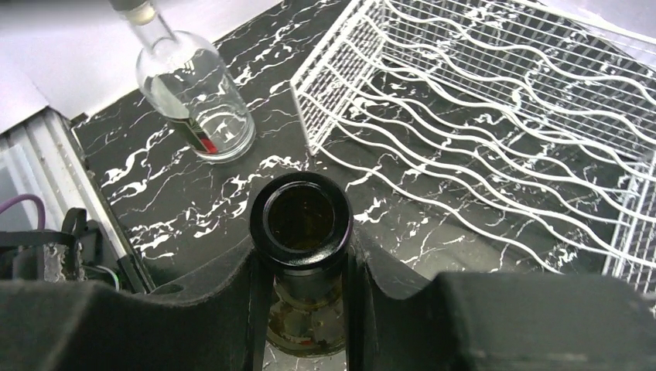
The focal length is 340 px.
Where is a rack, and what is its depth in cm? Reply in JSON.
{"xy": [579, 84], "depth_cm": 46.6}
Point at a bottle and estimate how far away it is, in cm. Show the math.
Position in the image: (187, 88)
Opposite edges: (144, 94), (219, 55)
Apparent size = sqrt((219 - 144)**2 + (94 - 55)**2) = 85 px
Real size ~ 8.8 cm
Distance from the camera = focal length * real size / apparent size = 340 * 8.8 / 85 = 35.2 cm
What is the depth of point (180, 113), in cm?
35.5
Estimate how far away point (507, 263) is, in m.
0.381
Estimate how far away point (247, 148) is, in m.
0.458
